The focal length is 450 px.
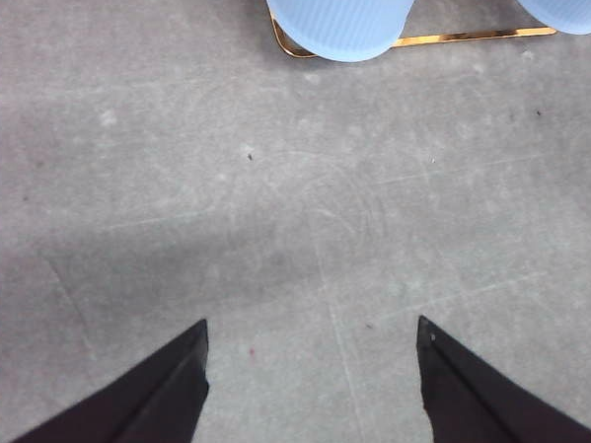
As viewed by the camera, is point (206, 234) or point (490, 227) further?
point (490, 227)

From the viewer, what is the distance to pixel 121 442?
76 mm

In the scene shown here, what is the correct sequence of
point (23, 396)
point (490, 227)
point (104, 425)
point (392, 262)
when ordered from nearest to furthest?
point (104, 425) < point (23, 396) < point (392, 262) < point (490, 227)

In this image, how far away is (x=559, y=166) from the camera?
32.0cm

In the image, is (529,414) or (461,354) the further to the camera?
(461,354)

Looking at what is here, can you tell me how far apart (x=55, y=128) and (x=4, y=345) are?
0.377 ft

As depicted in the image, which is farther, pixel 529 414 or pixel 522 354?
pixel 522 354

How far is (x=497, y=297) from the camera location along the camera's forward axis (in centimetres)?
28.4

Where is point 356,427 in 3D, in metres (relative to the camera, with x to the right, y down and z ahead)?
(0.034, 0.114, 0.246)

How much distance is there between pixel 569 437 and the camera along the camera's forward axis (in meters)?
0.072

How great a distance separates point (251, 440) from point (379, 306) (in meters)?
0.102

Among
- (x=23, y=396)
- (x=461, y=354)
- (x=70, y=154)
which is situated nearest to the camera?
(x=461, y=354)

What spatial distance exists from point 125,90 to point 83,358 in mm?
149

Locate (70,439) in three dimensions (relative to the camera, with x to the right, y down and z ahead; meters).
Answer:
(-0.036, 0.035, 0.074)

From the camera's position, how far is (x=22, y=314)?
22.7 cm

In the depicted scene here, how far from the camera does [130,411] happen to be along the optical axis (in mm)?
82

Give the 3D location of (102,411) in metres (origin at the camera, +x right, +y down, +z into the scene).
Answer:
(-0.035, 0.034, 0.082)

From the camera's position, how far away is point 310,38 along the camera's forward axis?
9.71 inches

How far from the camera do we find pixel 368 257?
0.893 feet

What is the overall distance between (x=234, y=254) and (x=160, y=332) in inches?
2.22

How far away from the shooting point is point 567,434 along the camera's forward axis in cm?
7.3

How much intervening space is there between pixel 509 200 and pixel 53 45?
11.81 inches

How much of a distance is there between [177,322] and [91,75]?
0.488 feet
